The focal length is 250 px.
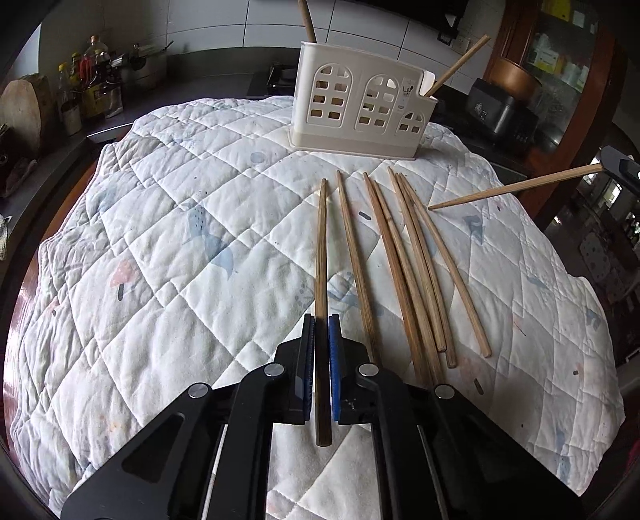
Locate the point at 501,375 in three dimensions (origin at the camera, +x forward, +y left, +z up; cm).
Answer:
(14.8, -14.9, -9.7)

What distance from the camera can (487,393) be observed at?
0.137 meters

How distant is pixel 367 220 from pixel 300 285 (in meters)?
0.098

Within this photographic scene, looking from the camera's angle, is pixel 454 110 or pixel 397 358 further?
pixel 454 110

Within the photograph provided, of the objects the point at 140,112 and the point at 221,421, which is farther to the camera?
the point at 140,112

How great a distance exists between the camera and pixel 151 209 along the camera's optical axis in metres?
0.196

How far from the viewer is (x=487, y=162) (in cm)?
42.4

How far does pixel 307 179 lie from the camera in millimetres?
256

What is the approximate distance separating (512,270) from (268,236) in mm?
276

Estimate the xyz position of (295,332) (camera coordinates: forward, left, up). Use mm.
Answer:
(151, 17, -46)

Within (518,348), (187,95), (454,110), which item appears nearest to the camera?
(518,348)

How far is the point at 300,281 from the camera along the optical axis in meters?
0.175

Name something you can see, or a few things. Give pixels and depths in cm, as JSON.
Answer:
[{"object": "cream utensil holder", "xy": [359, 104], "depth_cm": 25.8}, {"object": "quilted cloth", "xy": [167, 247], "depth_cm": 17.3}]

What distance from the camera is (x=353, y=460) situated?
104mm

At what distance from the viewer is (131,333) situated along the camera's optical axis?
0.124 metres

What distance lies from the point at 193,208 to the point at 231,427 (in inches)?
8.03

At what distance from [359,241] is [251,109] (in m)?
0.352

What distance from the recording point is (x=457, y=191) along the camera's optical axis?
314mm
